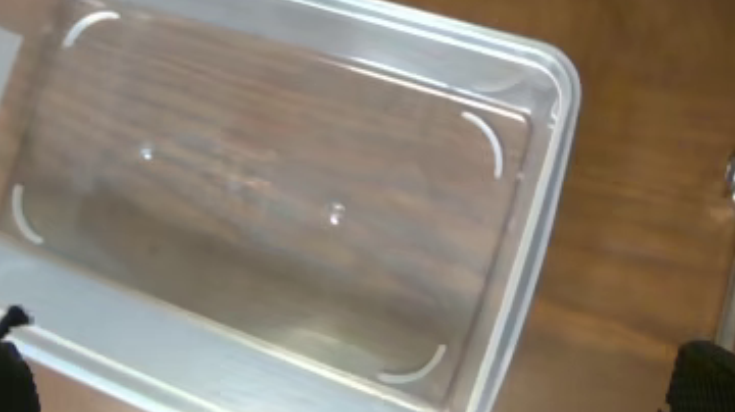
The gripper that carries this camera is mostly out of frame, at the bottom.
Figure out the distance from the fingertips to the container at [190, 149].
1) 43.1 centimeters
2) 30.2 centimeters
2)
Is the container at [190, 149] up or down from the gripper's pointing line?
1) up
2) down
2)
